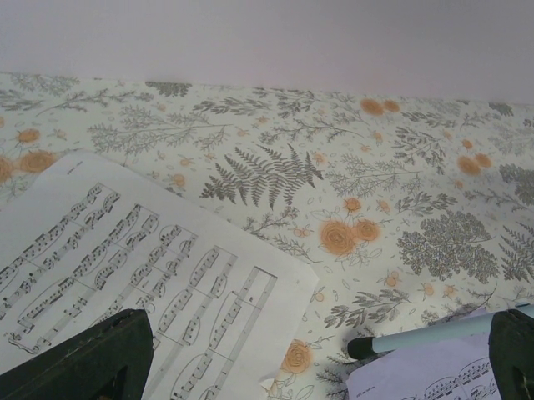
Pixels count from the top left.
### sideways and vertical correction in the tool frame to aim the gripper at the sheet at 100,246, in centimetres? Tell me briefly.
You'd move 20.8 centimetres left and 11.3 centimetres down.

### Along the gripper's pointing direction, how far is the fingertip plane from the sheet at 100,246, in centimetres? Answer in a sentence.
Only counting the approach direction, the sheet at 100,246 is forward of the fingertip plane by 21.6 centimetres.

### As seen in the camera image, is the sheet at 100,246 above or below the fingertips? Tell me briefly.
In the camera image, the sheet at 100,246 is above the fingertips.

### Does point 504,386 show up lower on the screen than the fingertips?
Yes.

